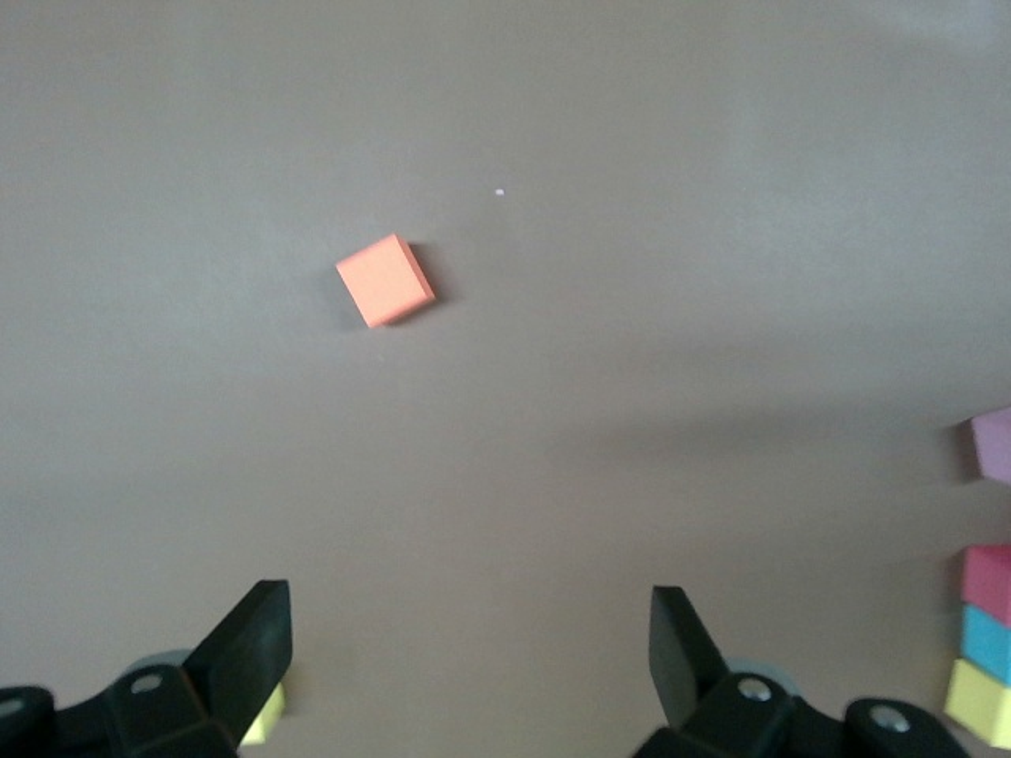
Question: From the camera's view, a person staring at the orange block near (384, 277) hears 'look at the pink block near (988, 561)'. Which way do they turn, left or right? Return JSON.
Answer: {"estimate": "right"}

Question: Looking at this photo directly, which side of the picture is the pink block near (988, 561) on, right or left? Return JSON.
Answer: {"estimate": "right"}

